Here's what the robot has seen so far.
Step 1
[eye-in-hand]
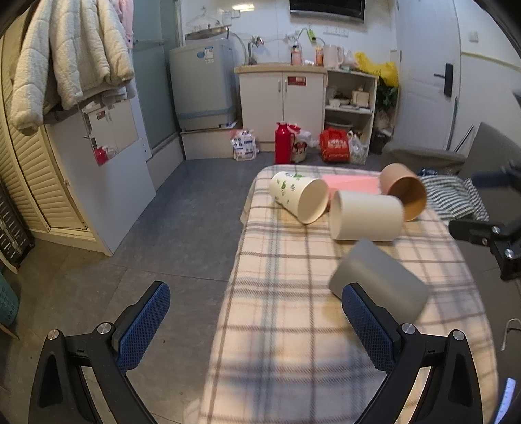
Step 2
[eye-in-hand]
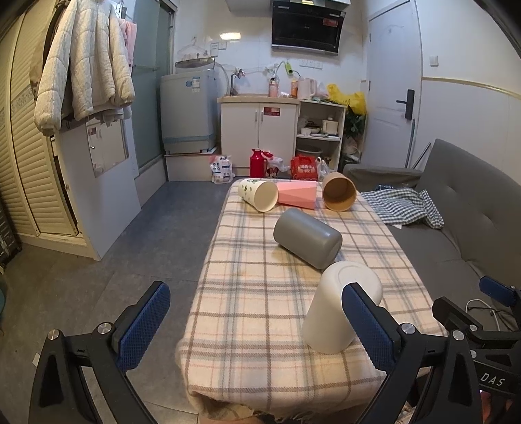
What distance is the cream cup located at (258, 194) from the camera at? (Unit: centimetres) 46.1 centimeters
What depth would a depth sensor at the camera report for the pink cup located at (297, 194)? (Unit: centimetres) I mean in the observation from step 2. 48.6 centimeters
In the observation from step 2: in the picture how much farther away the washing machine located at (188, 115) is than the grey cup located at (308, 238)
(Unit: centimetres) 136.9 centimeters
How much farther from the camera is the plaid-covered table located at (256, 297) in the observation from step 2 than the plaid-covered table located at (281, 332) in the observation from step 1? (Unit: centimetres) 8.5 centimeters
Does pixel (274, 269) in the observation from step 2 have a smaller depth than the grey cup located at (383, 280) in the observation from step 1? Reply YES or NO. NO
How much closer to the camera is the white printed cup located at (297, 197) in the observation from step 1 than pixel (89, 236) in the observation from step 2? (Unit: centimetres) 59.4 centimeters
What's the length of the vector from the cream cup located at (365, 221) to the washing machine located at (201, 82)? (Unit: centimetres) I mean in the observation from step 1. 169.7 centimeters
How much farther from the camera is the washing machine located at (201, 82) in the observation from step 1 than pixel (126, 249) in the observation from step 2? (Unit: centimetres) 34.7 centimeters
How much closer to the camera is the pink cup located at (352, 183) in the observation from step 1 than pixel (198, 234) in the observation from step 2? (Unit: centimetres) 94.1 centimeters
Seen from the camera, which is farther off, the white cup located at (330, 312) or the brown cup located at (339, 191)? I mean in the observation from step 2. The brown cup
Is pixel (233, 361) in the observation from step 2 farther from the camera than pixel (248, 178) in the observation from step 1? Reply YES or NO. NO
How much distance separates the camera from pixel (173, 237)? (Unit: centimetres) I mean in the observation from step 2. 121.8 centimeters
